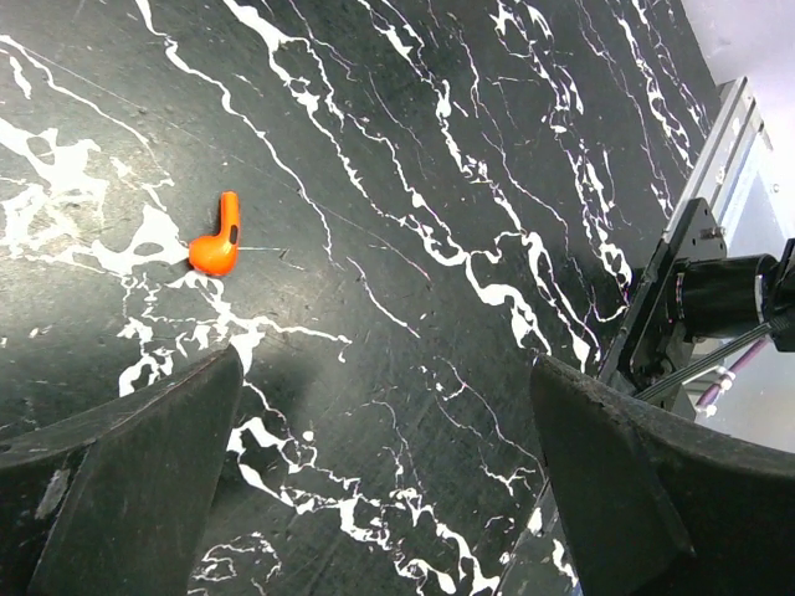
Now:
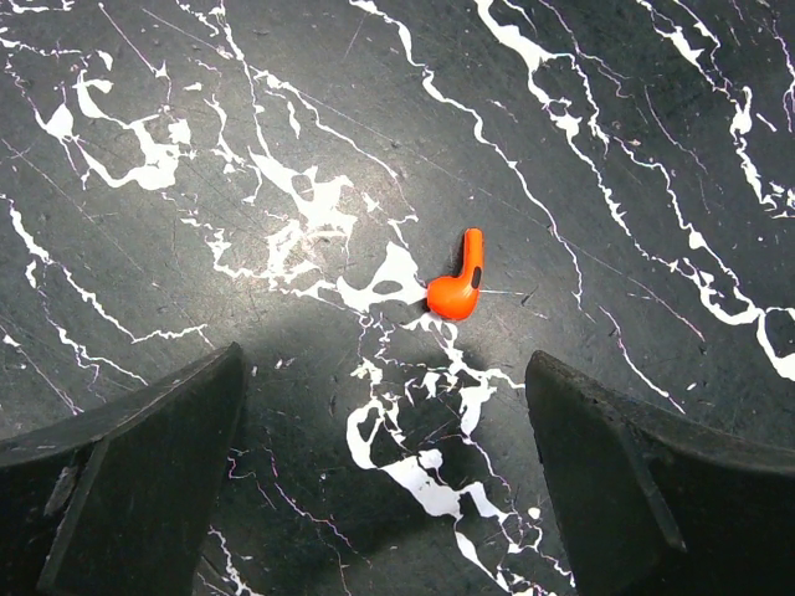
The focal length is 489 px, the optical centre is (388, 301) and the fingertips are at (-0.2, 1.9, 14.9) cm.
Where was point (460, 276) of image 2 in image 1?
[219, 234]
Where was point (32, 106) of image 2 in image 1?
out of view
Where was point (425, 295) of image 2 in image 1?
[187, 254]
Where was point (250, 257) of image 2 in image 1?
out of view
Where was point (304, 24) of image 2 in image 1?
out of view
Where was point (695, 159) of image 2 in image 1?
[412, 135]
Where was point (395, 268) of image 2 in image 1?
[154, 231]
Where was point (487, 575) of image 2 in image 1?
[272, 496]
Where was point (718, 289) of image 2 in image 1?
[437, 239]
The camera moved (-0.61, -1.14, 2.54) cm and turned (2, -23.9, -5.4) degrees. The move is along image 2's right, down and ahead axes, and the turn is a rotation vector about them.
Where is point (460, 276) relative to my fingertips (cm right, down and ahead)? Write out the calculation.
In image 1: (219, 234)
Lens distortion: small
With the camera's turn undone = (219, 234) rotated by (-2, 23.9, 5.4) degrees = (435, 249)
Disparity in y = 249 - 276 = -27 px
Pixels from centre = 249 - 301 = -52 px
Depth = (focal length * move down - pixels from centre * move ahead) / disparity = (489 * (-1.14) - (-52) * 2.54) / (-27) = (-557.46 - (-132.08)) / (-27) = -425.38 / (-27) = 15.8 cm
Right of the camera = (x - centre x) * depth / focal length = (460 - 388) * 15.8 / 489 = 2.3 cm
Down from the camera = (y - centre y) * depth / focal length = (276 - 301) * 15.8 / 489 = -0.8 cm
Offset = (right, down, depth) - fingertips = (2.3, -0.8, 15.8) - (-0.2, 1.9, 14.9) = (2.5, -2.7, 0.9) cm
Between the fingers? no
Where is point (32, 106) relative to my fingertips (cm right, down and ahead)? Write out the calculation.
In image 1: out of view, so can't triangulate
Estimated depth ~ 14.4 cm
Right of the camera = (x - centre x) * depth / focal length = (32 - 388) * 14.4 / 489 = -10.5 cm
Down from the camera = (y - centre y) * depth / focal length = (106 - 301) * 14.4 / 489 = -5.7 cm
Offset = (right, down, depth) - fingertips = (-10.5, -5.7, 14.4) - (-0.2, 1.9, 14.9) = (-10.3, -7.6, -0.5) cm
Between the fingers? no
